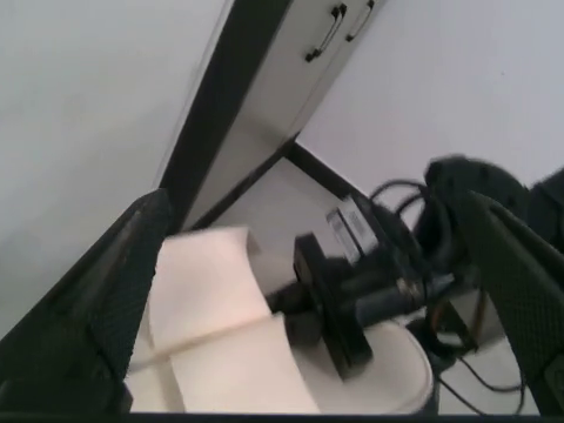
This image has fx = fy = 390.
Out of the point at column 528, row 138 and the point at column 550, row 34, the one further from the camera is the point at column 528, row 138.
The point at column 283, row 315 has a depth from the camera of 27.8 centimeters.
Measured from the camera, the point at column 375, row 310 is 24.6 centimeters away.
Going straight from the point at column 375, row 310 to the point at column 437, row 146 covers 114.2 centimeters.
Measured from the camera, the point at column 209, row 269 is 28.4 centimeters away.
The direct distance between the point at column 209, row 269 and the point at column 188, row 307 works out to 3.3 centimeters.
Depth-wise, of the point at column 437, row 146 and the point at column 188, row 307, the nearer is the point at column 188, row 307.
